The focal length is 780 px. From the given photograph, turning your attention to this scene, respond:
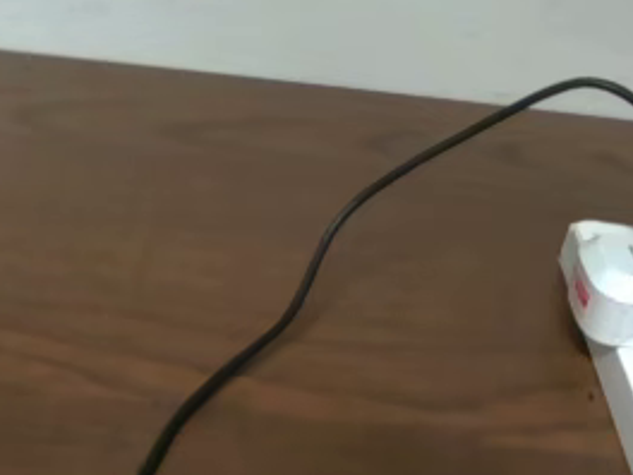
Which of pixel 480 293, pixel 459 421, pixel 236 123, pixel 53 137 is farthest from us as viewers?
pixel 236 123

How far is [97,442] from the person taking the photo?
0.306 metres

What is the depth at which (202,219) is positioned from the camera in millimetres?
443

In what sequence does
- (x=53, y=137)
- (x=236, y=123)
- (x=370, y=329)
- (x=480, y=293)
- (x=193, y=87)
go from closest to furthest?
(x=370, y=329) < (x=480, y=293) < (x=53, y=137) < (x=236, y=123) < (x=193, y=87)

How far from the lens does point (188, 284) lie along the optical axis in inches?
15.48

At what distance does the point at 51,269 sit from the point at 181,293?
0.226ft

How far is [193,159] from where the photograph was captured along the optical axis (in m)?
0.503

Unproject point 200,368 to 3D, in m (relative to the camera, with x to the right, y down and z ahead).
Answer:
(-0.051, 0.057, 0.344)

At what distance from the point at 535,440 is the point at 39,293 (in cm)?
23.8

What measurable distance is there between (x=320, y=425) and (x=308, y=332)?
0.192 feet

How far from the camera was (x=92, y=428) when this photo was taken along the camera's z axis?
312mm

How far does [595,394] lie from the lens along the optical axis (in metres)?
0.346

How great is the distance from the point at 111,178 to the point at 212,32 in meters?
0.180

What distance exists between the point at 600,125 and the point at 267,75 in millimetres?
262

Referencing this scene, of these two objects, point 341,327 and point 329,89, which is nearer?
point 341,327

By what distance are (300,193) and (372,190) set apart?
0.146 feet

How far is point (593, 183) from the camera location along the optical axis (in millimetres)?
510

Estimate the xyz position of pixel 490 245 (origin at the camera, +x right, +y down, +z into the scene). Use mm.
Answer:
(99, 4, 441)

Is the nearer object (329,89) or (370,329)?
(370,329)

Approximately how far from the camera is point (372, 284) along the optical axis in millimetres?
403

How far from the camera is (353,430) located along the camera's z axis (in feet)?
1.048

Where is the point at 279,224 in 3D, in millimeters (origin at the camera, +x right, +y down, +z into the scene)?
(-21, -8, 443)

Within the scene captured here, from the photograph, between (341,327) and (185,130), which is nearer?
(341,327)
